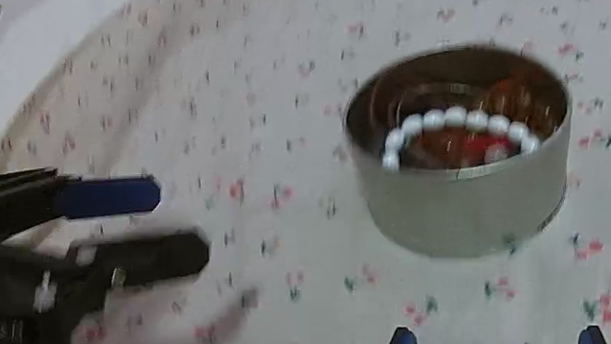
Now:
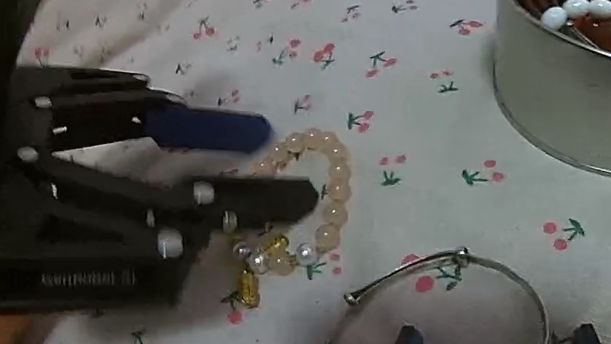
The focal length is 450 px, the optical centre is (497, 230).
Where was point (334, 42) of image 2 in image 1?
[245, 180]
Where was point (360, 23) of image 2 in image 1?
[263, 160]
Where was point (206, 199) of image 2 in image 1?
moved
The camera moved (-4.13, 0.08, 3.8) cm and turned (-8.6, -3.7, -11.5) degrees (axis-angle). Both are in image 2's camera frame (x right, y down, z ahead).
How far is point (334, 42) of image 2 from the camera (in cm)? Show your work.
Same point in image 1: (245, 180)
Lens distortion: too large to triangulate
Depth by eye: about 19.3 cm
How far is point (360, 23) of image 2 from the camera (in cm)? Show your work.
Same point in image 1: (263, 160)
Lens distortion: too large to triangulate
Depth by eye: about 19.7 cm
